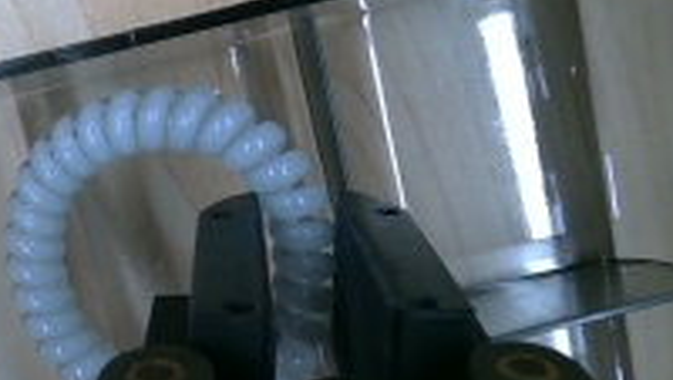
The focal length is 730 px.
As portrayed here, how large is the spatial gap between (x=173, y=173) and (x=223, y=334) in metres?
0.074

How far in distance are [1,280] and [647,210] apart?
5.23 inches

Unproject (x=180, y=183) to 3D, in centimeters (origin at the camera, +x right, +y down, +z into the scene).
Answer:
(-3.1, -0.1, 14.3)

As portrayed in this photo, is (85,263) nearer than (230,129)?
No

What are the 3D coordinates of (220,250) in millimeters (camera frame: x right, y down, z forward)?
(-14, 7, 87)

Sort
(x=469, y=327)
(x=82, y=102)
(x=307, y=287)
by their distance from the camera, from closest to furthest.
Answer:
(x=469, y=327) → (x=307, y=287) → (x=82, y=102)

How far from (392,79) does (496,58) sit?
2.1 cm

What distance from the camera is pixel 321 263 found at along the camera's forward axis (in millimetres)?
98

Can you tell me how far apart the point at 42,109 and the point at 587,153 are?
10.9 centimetres

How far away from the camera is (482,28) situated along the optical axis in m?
0.148

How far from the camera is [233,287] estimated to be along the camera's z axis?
79mm

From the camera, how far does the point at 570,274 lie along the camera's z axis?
15.8 cm

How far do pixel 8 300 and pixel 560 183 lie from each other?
115 millimetres

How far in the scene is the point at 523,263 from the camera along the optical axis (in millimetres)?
158

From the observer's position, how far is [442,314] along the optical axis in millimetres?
75

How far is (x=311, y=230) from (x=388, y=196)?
55 mm

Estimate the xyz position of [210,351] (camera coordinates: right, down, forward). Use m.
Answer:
(-0.013, 0.017, 0.074)

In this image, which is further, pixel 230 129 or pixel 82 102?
pixel 82 102

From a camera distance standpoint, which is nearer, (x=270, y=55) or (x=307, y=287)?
(x=307, y=287)

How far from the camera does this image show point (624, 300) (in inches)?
5.69

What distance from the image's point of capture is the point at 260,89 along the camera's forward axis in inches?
5.60

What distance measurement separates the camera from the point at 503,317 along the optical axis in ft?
0.461

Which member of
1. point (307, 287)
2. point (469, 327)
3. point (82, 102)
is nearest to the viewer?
point (469, 327)
